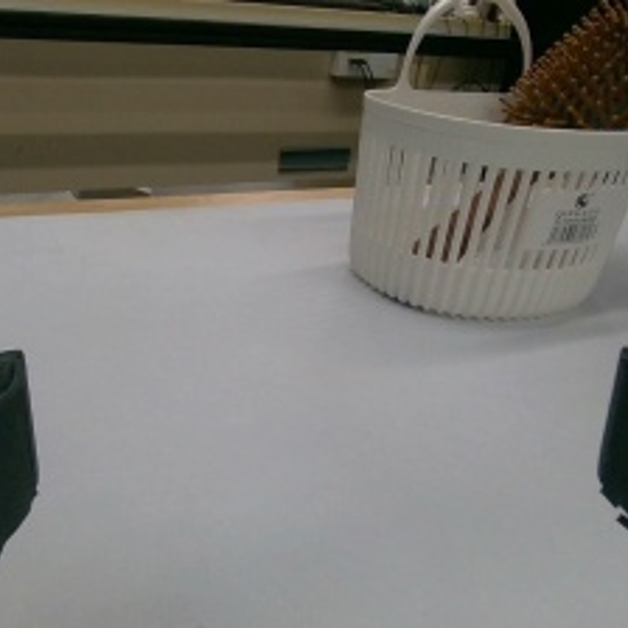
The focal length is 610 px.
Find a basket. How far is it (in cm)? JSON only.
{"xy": [492, 203], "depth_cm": 29.0}
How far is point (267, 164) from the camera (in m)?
1.601
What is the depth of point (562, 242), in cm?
30.3
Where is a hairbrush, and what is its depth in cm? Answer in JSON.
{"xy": [615, 77], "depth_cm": 32.8}
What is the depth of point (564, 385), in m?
0.277
